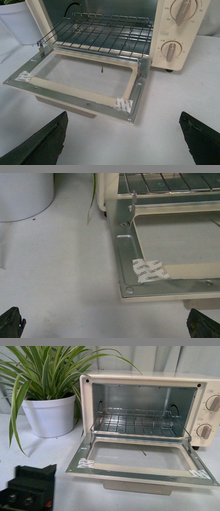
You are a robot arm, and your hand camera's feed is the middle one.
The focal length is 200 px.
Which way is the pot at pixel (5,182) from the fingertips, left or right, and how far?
Left by 11.2 cm.
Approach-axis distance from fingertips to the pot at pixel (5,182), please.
22.4 cm.
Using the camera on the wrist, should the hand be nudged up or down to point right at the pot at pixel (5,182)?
Up.
